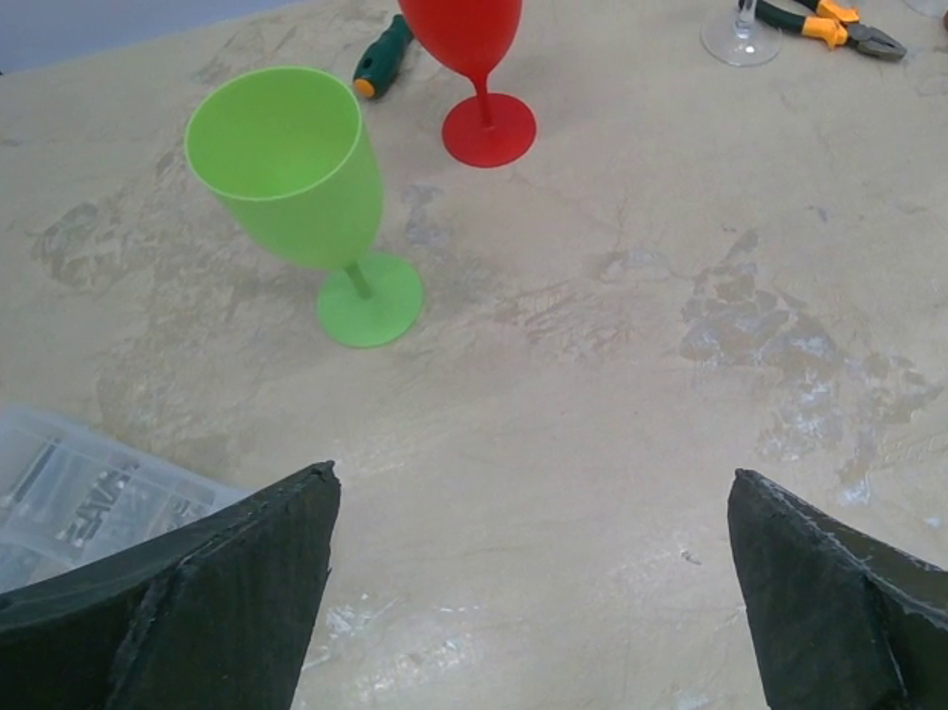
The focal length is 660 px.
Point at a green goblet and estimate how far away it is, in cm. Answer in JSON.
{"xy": [276, 138], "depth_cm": 35.2}
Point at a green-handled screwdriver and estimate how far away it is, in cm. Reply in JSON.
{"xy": [380, 61], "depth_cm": 52.0}
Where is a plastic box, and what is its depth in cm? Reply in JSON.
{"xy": [51, 498], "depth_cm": 39.8}
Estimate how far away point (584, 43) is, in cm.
55.6
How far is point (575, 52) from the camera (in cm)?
55.2
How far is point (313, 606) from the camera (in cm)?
13.0
